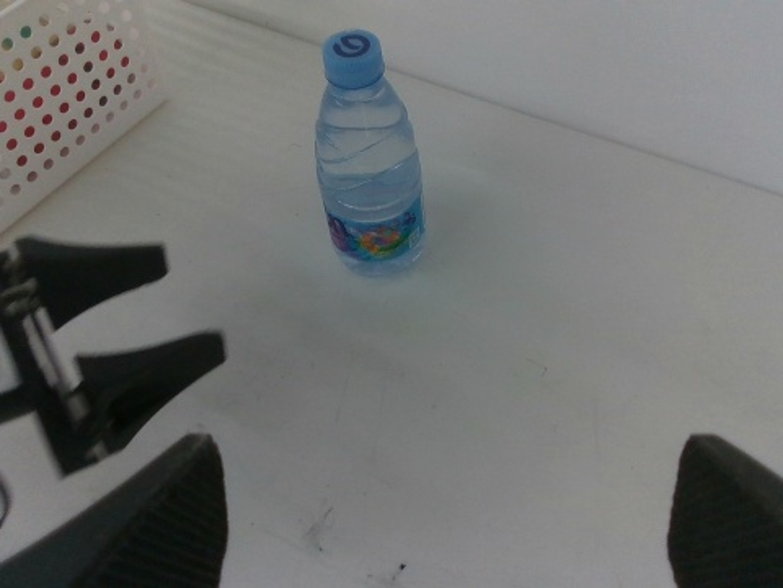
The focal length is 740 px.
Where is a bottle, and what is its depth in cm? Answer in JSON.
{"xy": [369, 172], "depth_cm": 43.0}
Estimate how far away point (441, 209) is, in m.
0.546
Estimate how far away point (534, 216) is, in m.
0.539
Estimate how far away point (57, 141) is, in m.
0.549
